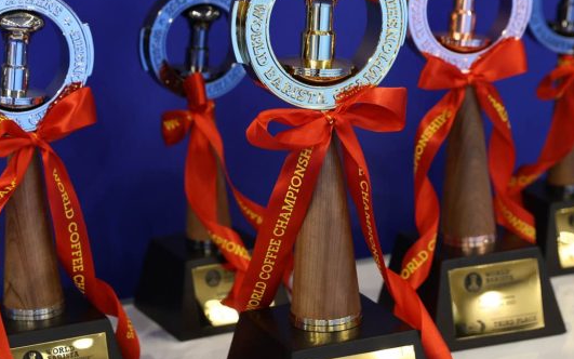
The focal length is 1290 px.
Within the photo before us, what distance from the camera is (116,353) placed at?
1.21 metres

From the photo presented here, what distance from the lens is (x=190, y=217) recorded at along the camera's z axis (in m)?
1.41

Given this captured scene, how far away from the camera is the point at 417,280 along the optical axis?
1.37 metres

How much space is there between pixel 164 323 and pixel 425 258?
0.30 m

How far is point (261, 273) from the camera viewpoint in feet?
3.94

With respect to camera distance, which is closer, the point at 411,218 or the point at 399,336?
the point at 399,336

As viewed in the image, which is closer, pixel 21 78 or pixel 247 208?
pixel 21 78

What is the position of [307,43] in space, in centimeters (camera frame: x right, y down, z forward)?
(2, -12, 114)

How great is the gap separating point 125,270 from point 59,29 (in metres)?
0.44

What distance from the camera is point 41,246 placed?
3.97 ft

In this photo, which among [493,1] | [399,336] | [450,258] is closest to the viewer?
[399,336]

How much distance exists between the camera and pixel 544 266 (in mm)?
1404

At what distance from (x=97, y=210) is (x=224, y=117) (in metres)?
0.19

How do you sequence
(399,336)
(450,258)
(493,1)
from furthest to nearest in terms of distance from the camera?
(493,1), (450,258), (399,336)

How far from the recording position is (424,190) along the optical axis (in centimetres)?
135

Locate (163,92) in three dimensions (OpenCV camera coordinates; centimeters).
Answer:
(-15, -10, 151)

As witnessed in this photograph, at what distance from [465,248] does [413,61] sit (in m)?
0.31

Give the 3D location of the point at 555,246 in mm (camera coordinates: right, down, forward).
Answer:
(323, 80, 1572)

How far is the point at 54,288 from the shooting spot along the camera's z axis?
4.00ft

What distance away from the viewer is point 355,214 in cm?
166

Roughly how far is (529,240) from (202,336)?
0.38 m

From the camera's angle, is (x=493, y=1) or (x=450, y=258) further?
(x=493, y=1)

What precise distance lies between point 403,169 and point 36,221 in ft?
2.00
